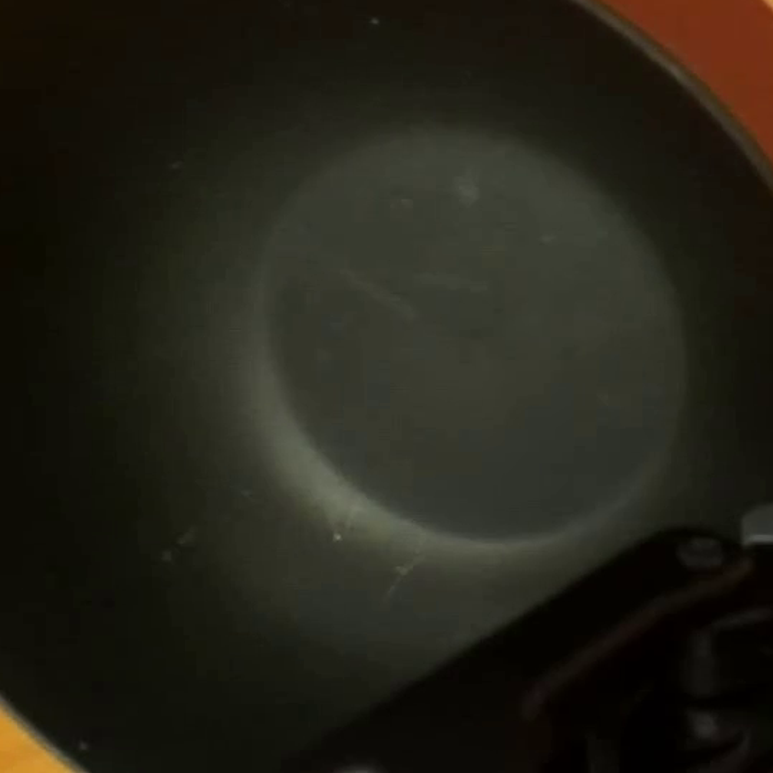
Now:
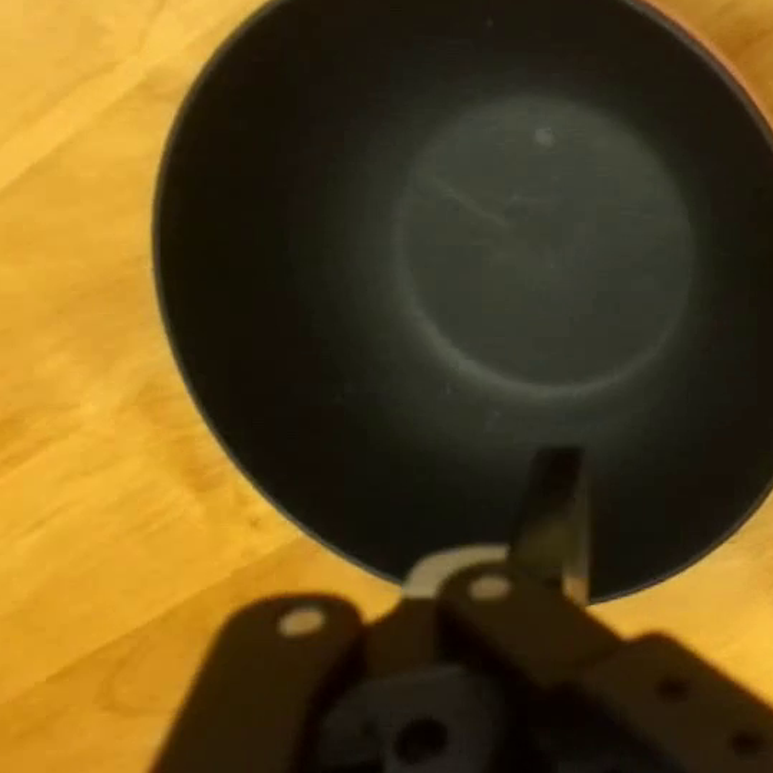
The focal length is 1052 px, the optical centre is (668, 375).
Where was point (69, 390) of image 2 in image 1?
hidden
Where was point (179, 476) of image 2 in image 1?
hidden
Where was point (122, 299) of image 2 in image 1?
hidden
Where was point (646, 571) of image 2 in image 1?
hidden
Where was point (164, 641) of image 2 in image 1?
hidden
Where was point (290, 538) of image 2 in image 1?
hidden
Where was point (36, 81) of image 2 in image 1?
hidden
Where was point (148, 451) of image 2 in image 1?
hidden
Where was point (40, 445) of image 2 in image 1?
hidden
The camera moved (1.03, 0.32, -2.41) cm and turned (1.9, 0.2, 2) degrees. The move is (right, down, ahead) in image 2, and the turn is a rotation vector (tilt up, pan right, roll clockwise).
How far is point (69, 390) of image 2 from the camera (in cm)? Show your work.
In image 1: hidden, so can't triangulate
Depth ~ 37.9 cm
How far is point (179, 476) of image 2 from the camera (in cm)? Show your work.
In image 1: hidden, so can't triangulate
Depth ~ 39.0 cm
